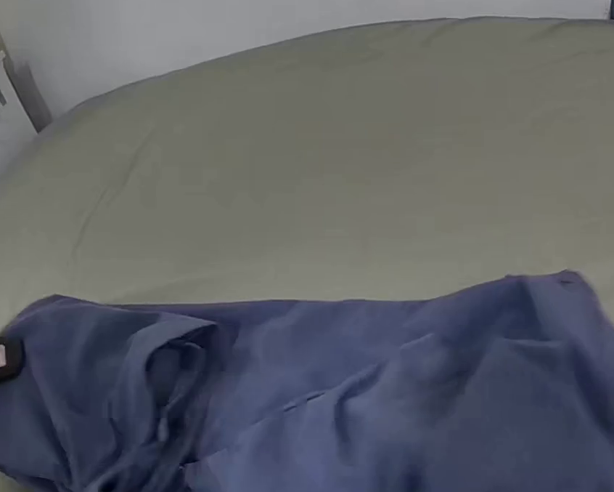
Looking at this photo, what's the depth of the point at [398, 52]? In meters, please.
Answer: The point at [398, 52] sits about 0.666 meters away.
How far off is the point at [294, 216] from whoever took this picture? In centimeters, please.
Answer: I'd estimate 36.3 centimeters.
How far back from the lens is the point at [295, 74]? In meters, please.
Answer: It's roughly 0.696 meters from the lens.
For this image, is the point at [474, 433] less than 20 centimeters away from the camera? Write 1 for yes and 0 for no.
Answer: 1
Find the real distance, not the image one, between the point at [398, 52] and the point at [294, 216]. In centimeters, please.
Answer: My estimate is 46.0 centimeters.
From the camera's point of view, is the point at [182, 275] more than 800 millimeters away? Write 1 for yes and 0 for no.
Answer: 0
